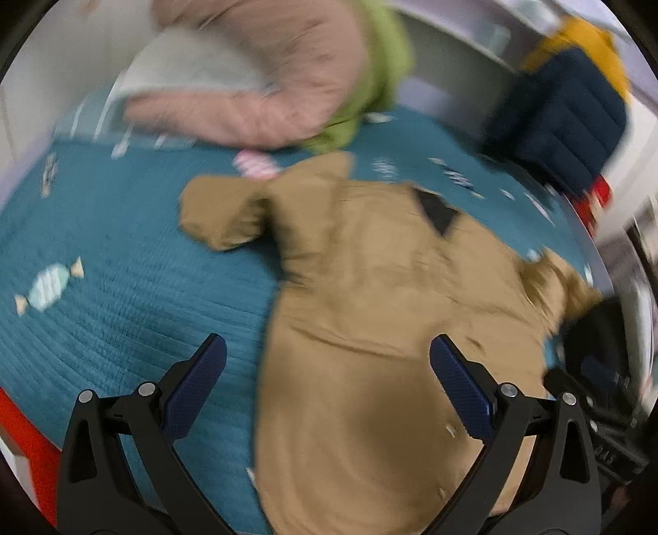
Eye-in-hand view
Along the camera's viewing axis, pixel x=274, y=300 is 0.271 meters out.
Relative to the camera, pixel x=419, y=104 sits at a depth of 0.822 meters.
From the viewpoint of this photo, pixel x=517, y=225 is 0.550 meters away.
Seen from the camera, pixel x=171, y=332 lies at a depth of 0.216 meters.
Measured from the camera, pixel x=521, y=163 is 0.708 meters away.
